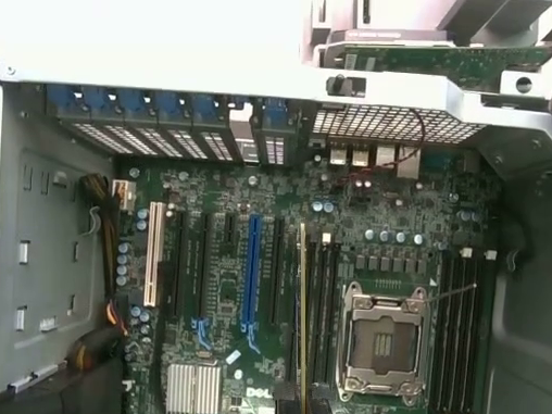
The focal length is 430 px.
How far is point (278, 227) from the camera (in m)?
0.357
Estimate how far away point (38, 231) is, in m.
0.257
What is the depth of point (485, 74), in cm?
32.6
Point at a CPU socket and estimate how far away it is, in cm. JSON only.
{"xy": [381, 350], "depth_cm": 36.4}
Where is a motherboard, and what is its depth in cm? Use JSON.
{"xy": [393, 241], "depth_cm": 36.2}
